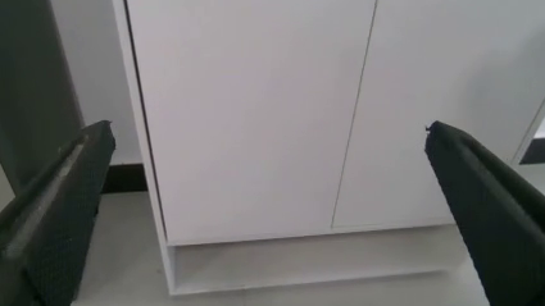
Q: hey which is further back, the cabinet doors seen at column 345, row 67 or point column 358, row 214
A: That's point column 358, row 214.
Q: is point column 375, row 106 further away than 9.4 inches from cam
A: yes
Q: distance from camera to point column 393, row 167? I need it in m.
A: Point column 393, row 167 sits about 0.637 meters away.
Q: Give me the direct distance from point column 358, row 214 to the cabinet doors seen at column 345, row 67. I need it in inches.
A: About 11.3 inches.
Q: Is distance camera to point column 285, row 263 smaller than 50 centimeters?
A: no
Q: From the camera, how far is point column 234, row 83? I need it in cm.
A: Looks like 49.1 centimeters.
